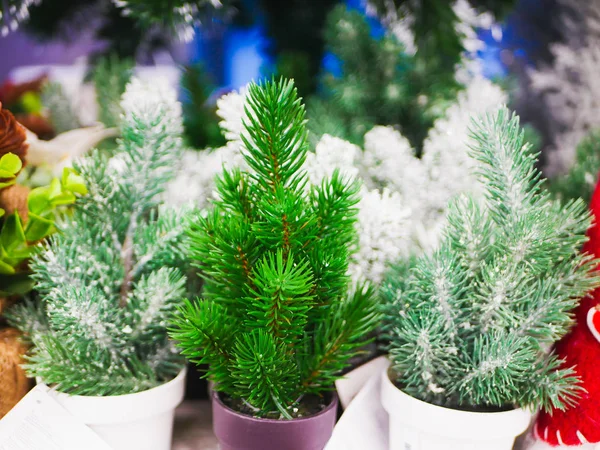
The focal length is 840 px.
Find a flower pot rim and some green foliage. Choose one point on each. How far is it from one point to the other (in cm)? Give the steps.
Flower pot rim: at (121, 395), depth ≈ 60.4 cm
Green foliage: at (275, 270), depth ≈ 53.6 cm
Difference in the image plane ≈ 14.7 cm
Depth difference = 60.4 − 53.6 = 6.8 cm
Straight-line distance = √(difference in the image plane² + depth difference²) = √(14.7² + 6.8²) = 16.2 cm
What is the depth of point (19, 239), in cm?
63.5
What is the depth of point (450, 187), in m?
0.714
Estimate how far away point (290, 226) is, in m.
0.546
